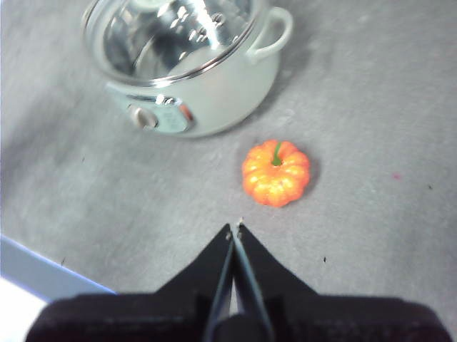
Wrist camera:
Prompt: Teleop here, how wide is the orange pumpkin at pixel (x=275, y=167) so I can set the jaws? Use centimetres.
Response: 7.8 centimetres

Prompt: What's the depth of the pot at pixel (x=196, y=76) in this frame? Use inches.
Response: 13.9 inches

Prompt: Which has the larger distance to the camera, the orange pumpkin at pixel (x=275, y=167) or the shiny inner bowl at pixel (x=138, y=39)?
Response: the shiny inner bowl

